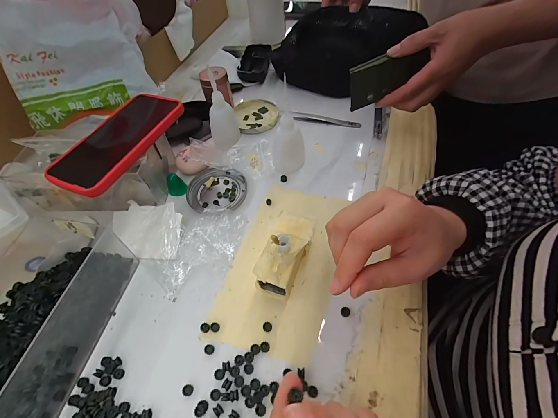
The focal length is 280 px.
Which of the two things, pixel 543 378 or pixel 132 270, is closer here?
pixel 543 378

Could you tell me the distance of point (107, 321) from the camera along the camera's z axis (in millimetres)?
280

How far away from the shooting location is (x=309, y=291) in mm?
284

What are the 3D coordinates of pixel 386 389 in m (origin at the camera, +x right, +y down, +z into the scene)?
(0.089, 0.149, 0.231)

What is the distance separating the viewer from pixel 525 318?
21.4 centimetres

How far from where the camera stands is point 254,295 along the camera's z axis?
0.928ft

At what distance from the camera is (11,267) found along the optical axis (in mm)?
278

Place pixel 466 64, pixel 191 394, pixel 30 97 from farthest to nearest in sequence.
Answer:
pixel 30 97, pixel 466 64, pixel 191 394

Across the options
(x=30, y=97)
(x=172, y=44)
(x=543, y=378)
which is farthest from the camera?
(x=172, y=44)

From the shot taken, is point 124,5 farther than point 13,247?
Yes

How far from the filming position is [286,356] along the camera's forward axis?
9.78 inches

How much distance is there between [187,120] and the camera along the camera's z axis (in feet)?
1.463

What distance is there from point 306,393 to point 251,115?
397 mm

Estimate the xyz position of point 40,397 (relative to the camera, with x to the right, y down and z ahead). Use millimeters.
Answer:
(-193, 153, 216)

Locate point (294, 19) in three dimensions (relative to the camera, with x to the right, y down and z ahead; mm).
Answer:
(39, -476, 707)

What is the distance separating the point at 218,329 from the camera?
0.266 meters

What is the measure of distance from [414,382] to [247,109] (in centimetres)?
43.4

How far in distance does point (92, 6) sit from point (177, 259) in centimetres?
40.0

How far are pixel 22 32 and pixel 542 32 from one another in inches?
24.83

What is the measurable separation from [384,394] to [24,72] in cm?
57.7

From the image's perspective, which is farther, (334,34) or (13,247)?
(334,34)

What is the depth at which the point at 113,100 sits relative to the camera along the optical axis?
432 mm

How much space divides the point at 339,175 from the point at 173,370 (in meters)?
0.294
